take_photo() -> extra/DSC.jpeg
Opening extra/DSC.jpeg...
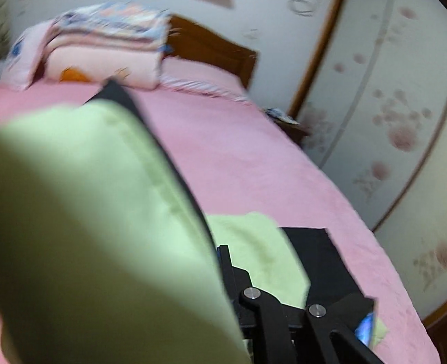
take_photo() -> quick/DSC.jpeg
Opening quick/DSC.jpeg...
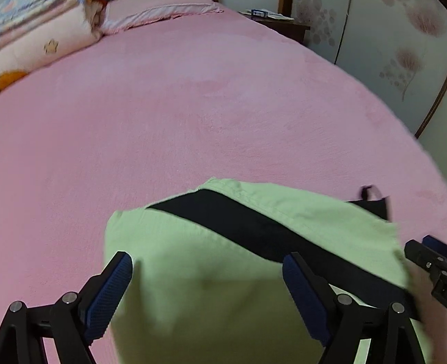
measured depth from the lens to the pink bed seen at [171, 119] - 11.2 inches
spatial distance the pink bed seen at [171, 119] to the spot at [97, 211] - 6.3 inches
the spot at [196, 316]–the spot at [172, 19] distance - 44.3 inches
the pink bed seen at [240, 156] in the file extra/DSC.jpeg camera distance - 25.7 inches
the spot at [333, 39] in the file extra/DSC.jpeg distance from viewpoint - 58.2 inches
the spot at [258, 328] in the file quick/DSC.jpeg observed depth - 4.6 inches
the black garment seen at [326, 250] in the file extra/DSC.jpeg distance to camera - 14.8 inches
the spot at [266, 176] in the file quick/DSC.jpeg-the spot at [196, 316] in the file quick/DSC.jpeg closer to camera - the spot at [196, 316] in the file quick/DSC.jpeg
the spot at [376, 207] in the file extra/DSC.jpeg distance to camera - 43.6 inches
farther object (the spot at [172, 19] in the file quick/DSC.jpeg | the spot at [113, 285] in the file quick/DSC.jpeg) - the spot at [172, 19] in the file quick/DSC.jpeg
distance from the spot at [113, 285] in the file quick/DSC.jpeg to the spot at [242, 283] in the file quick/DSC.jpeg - 3.2 inches
